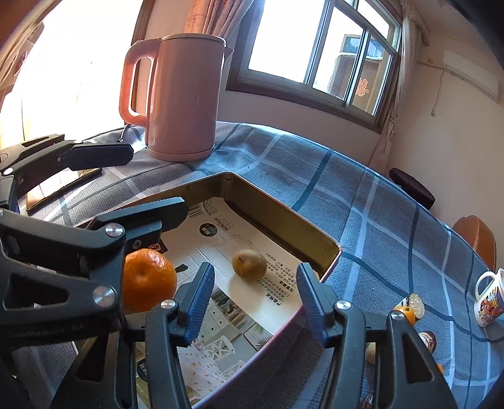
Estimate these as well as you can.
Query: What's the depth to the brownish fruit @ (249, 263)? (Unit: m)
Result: 0.152
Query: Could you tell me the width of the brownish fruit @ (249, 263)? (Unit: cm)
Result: 3.1
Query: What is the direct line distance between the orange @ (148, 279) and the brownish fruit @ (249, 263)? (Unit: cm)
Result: 7.9
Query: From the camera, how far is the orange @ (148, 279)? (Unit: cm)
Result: 10.4
